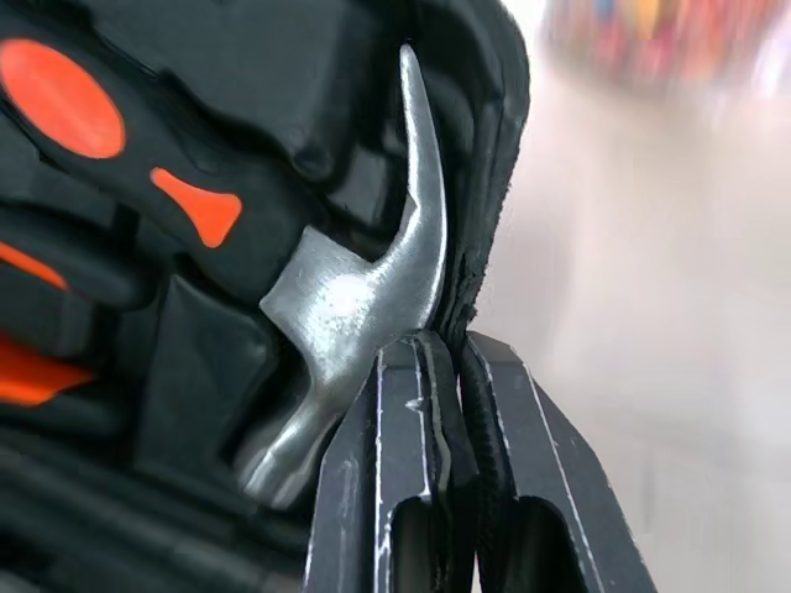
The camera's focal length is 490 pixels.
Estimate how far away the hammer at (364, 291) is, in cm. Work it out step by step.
Real size: about 3.1 cm
Opposite edges: (296, 253), (425, 325)
Apparent size = sqrt((425 - 296)^2 + (325 - 253)^2) = 148 px
Distance = focal length * real size / apparent size = 490 * 3.1 / 148 = 10.3 cm
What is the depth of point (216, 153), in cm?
9.9
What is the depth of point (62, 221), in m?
0.113
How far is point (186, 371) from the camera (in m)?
0.114
